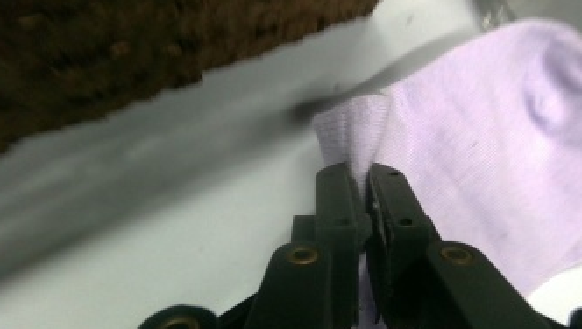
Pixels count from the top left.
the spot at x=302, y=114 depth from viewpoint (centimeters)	13.1
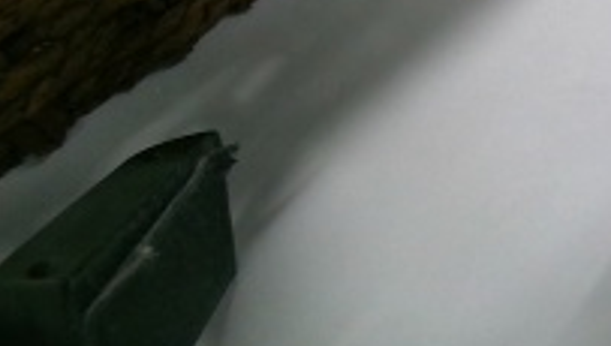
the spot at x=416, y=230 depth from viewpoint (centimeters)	10.1
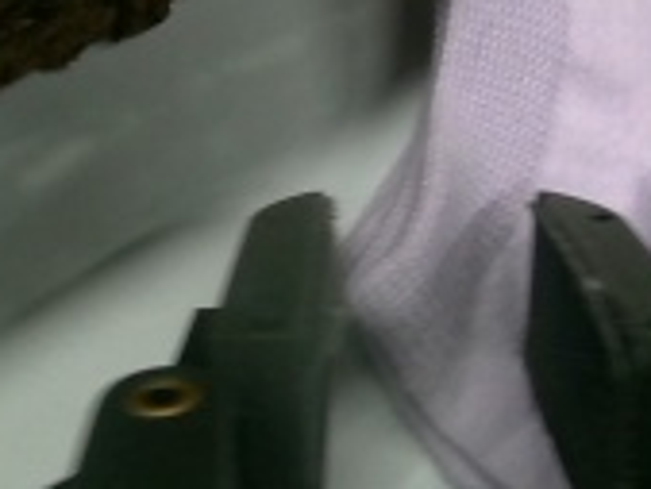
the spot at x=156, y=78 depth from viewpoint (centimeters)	12.1
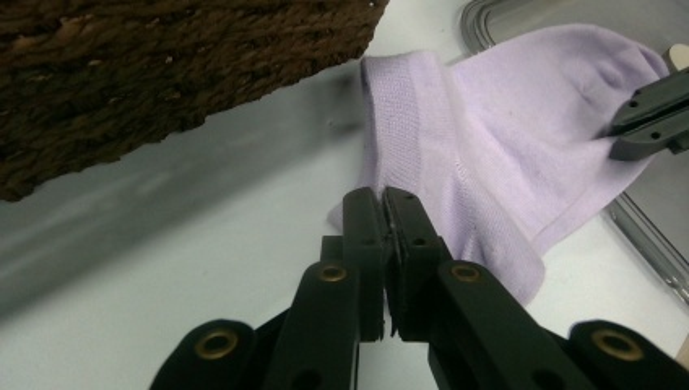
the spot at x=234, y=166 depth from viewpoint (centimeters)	12.5
